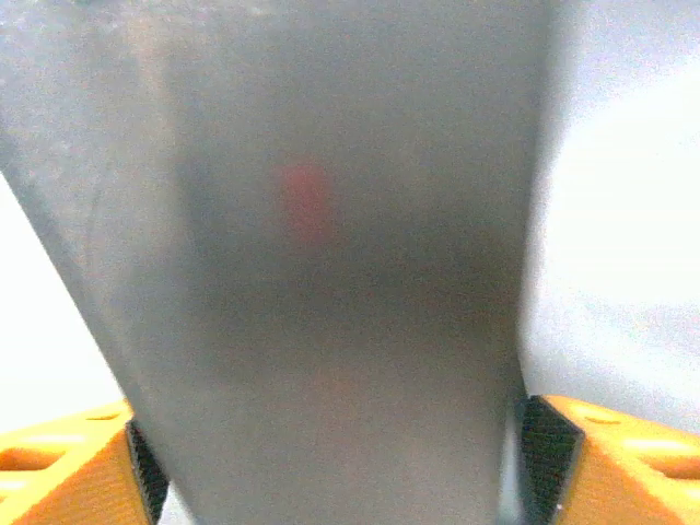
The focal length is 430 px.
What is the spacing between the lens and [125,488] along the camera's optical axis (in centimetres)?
7.5

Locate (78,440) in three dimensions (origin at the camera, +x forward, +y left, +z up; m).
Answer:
(0.071, 0.046, -0.030)

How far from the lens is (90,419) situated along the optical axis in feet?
0.256

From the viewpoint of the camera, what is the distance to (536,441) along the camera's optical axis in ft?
0.291

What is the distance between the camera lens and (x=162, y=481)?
89 millimetres

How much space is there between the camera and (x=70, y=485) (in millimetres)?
61

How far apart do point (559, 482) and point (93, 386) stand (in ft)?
0.563

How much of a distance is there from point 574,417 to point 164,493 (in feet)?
0.276

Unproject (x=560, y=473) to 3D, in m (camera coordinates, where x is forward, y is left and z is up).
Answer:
(0.079, -0.039, -0.040)

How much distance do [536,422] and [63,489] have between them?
0.084 meters

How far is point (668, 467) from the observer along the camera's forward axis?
0.071 meters

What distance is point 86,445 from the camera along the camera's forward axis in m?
0.069

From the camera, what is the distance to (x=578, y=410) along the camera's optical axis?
8.2 cm

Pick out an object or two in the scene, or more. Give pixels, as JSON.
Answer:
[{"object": "flat grey slab", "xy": [328, 328]}]
